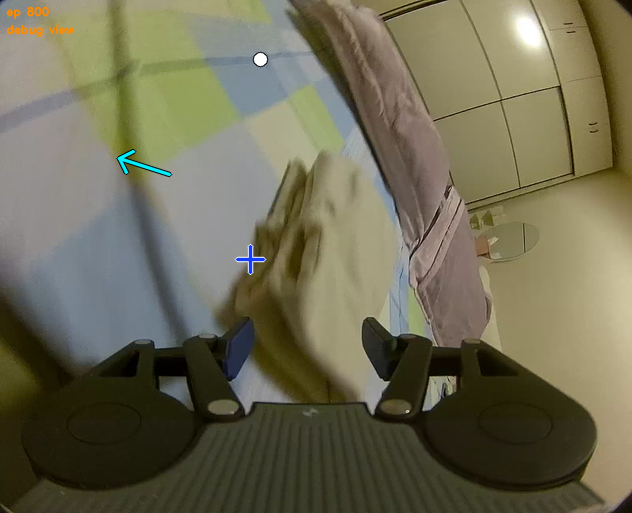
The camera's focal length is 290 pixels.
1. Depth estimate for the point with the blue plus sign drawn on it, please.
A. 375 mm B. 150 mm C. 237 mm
C. 237 mm
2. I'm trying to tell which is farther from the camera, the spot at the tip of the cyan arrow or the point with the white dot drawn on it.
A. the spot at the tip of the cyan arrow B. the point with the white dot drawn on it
B. the point with the white dot drawn on it
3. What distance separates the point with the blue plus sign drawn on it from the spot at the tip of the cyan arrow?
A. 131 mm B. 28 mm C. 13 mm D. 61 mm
A. 131 mm
